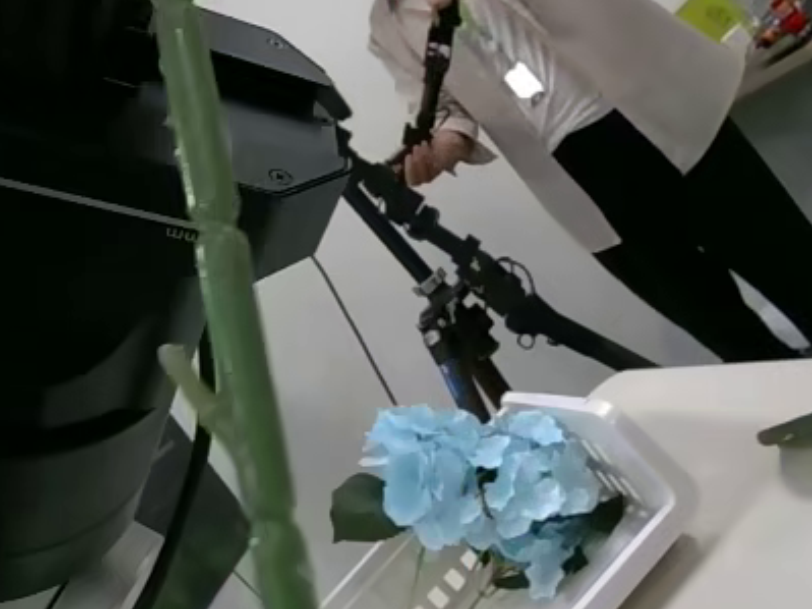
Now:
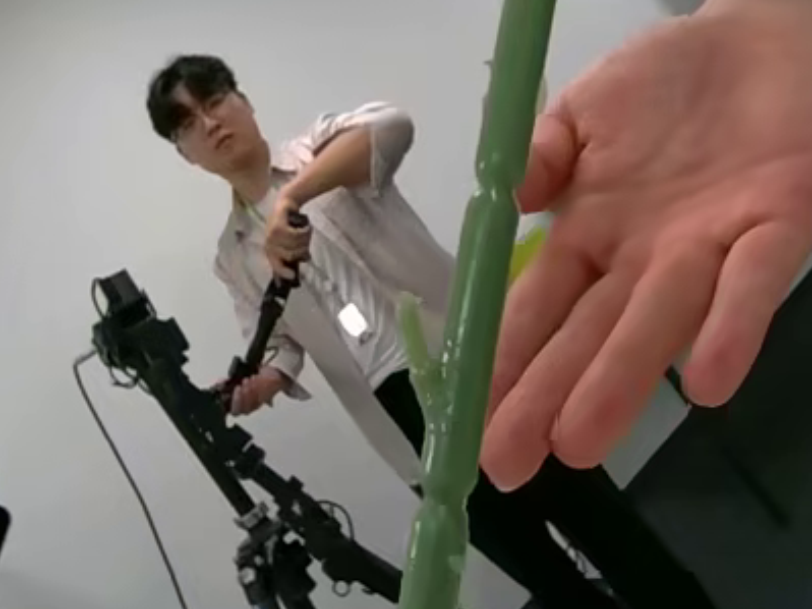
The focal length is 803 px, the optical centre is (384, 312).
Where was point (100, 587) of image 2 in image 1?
[293, 380]
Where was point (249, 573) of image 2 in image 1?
[433, 335]
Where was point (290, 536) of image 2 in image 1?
[469, 300]
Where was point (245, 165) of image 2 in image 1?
out of view
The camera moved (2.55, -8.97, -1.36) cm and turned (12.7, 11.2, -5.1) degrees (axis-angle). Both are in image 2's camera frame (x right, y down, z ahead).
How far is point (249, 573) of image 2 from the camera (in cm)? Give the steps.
Match in image 1: (433, 335)
Lens distortion: small
Without the rotation = (433, 335) rotated by (-12.7, -11.2, 5.1) degrees = (263, 516)
Shift in y = 516 - 573 = -57 px
Pixels from centre = 516 - 312 = 204 px
Depth = (focal length × move down - pixels from centre × move ahead) / shift = (803 × (-8.97) - 204 × (-1.36)) / (-57) = (-7202.91 - (-277.44)) / (-57) = -6925.47 / (-57) = 121.5 cm
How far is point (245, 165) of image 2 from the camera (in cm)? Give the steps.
Match in image 1: out of view, so can't triangulate
Depth by eye ≈ 151.1 cm
